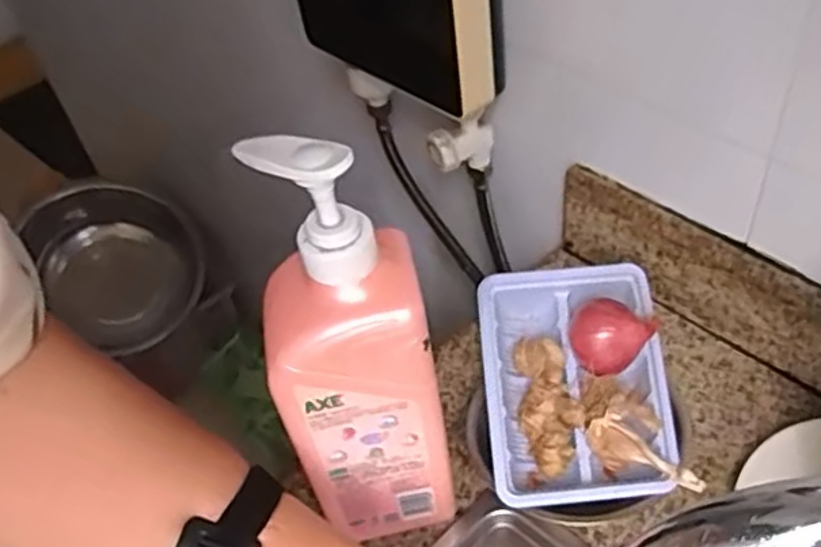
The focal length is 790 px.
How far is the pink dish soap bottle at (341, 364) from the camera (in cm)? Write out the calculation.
Endpoints: (311, 138), (380, 539)
Physical size ≈ 21.9 cm
Apparent size = √((380 − 311)² + (539 − 138)²) = 407 px
Distance from the camera = focal length × physical size / apparent size = 790 × 21.9 / 407 = 42.5 cm
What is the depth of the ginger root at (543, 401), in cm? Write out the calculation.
Endpoints: (527, 337), (564, 476)
Physical size ≈ 9.7 cm
Apparent size = √((564 − 527)² + (476 − 337)²) = 144 px
Distance from the camera = focal length × physical size / apparent size = 790 × 9.7 / 144 = 53.2 cm
